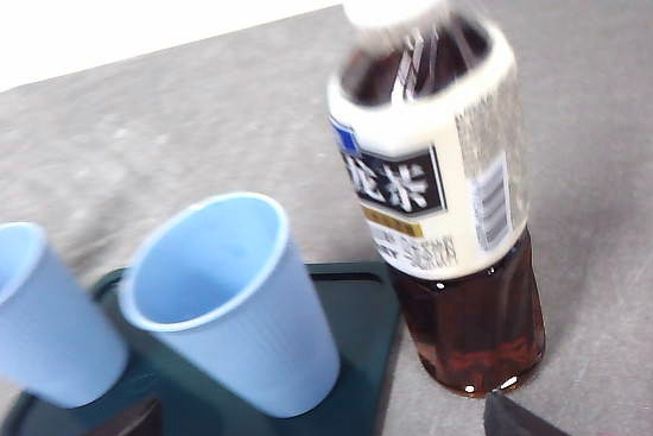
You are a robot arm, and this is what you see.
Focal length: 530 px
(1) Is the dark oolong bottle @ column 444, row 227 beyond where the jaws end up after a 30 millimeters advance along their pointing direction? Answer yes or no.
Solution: yes
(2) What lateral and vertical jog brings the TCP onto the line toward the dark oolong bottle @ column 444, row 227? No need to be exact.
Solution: right 38 millimeters / up 27 millimeters
